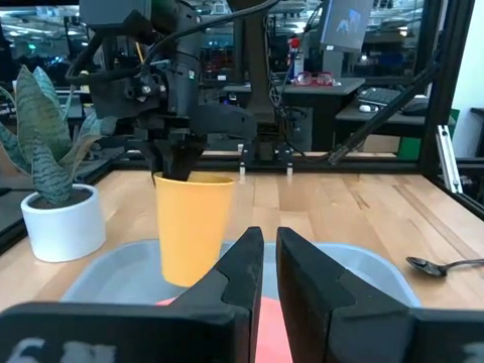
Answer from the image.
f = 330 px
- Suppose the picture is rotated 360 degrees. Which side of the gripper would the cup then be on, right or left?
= left
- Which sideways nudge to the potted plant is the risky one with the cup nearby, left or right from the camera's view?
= right
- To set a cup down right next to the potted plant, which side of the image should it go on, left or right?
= left
